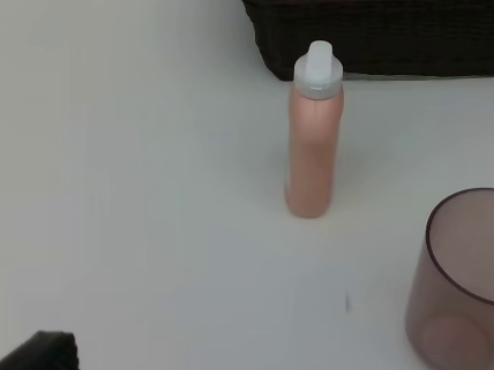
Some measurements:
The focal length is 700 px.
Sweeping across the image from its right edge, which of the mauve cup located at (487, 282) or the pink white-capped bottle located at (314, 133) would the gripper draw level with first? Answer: the mauve cup
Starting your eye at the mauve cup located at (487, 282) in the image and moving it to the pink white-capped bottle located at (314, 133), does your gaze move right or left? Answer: left
